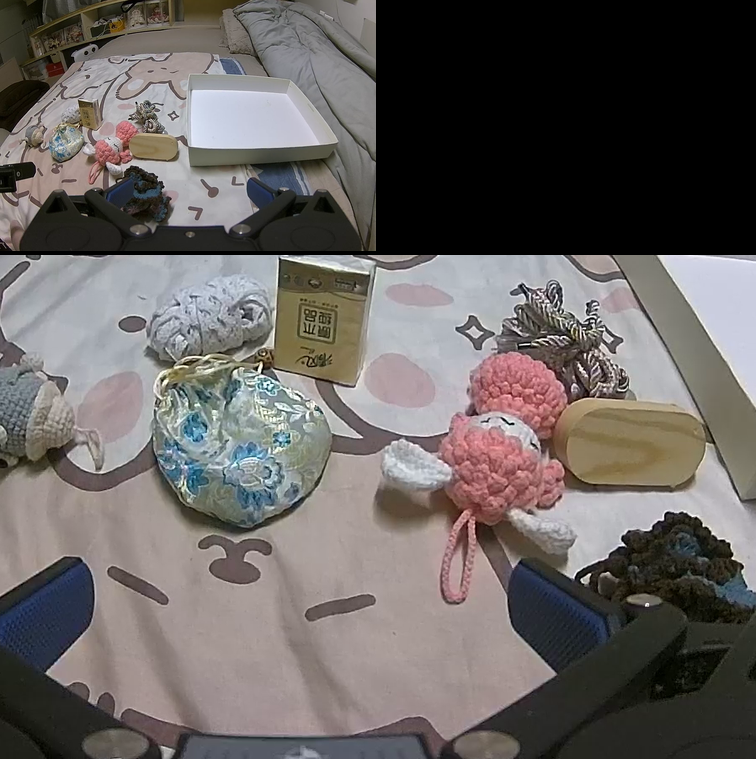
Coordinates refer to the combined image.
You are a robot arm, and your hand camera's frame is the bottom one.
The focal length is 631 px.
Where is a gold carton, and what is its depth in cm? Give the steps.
Pixel: (324, 316)
Edges: (275, 312), (368, 324)
Apparent size = sqrt((368 - 275)**2 + (324 - 312)**2) = 94 px
Physical size ~ 5.5 cm
Depth = focal length * physical size / apparent size = 631 * 5.5 / 94 = 36.9 cm
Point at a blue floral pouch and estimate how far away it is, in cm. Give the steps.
Pixel: (240, 460)
Edges: (153, 442), (331, 439)
Apparent size = sqrt((331 - 153)**2 + (442 - 439)**2) = 178 px
Physical size ~ 9.4 cm
Depth = focal length * physical size / apparent size = 631 * 9.4 / 178 = 33.3 cm
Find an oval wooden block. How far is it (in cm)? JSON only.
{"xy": [631, 443], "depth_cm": 30.8}
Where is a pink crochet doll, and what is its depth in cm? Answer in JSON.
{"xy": [501, 456], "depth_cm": 28.6}
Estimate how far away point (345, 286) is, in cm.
34.4
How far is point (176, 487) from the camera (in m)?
0.312
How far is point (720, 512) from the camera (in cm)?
29.8
